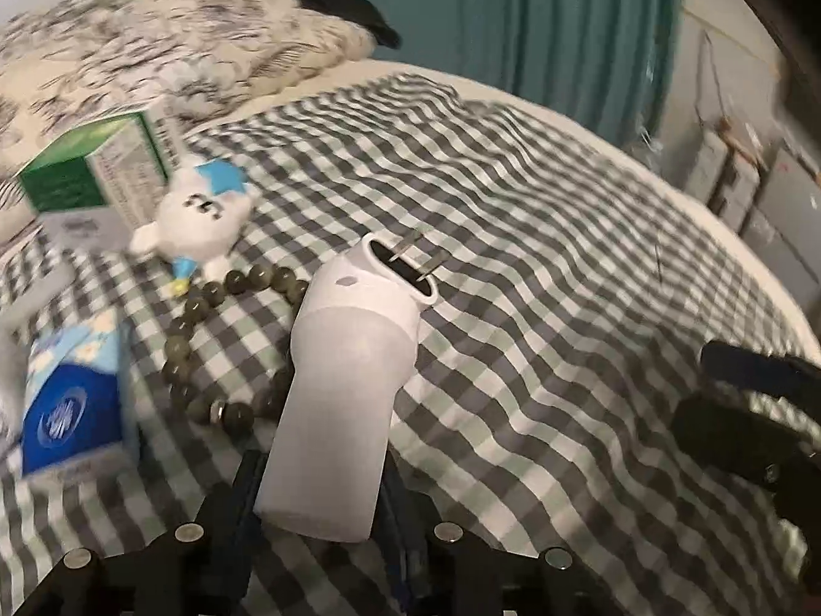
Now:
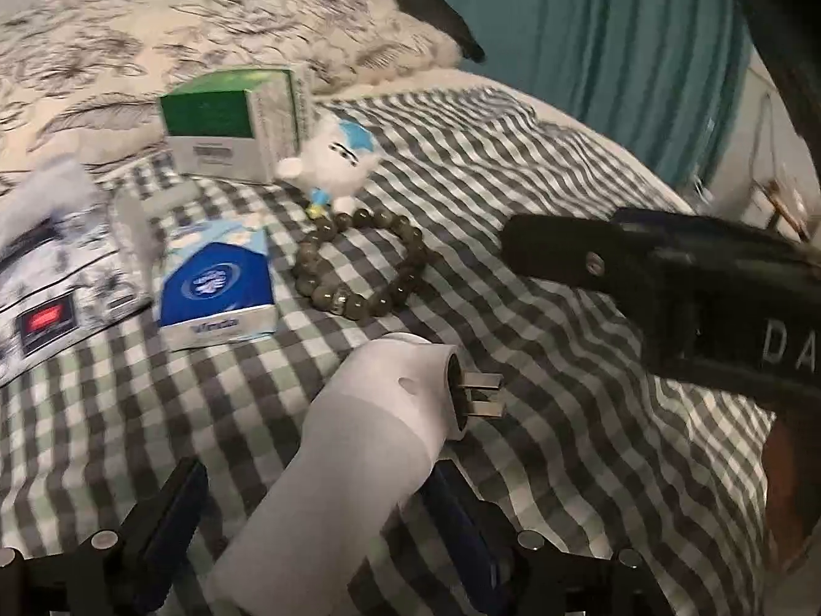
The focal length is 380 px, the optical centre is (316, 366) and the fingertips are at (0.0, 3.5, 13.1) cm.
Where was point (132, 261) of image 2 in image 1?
[0, 391]
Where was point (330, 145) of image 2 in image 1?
[185, 201]
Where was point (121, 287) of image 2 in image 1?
out of view
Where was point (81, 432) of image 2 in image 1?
out of view
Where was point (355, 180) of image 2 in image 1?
[223, 236]
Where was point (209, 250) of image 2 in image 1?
[57, 376]
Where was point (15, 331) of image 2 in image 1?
out of view
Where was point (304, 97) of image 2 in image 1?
[169, 137]
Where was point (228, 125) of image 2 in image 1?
[82, 197]
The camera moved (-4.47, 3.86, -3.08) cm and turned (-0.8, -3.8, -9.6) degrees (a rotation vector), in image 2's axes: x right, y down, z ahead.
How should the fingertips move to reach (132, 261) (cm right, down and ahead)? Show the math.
Match in image 1: (0, 391)
Lens distortion: too large to triangulate
Estimated depth ≈ 17.2 cm
Right of the camera ≈ -9.4 cm
Down from the camera ≈ -5.3 cm
From the fingertips = (right, down, depth) - fingertips = (-9.4, -5.3, 17.2) - (0.0, 3.5, 13.1) = (-9.4, -8.8, 4.1) cm
Between the fingers? no
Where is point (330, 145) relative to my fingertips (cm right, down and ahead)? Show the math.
Match in image 1: (185, 201)
Lens distortion: too large to triangulate
Estimated depth ≈ 19.2 cm
Right of the camera ≈ 0.8 cm
Down from the camera ≈ -12.7 cm
From the fingertips = (right, down, depth) - fingertips = (0.8, -12.7, 19.2) - (0.0, 3.5, 13.1) = (0.8, -16.2, 6.1) cm
Between the fingers? no
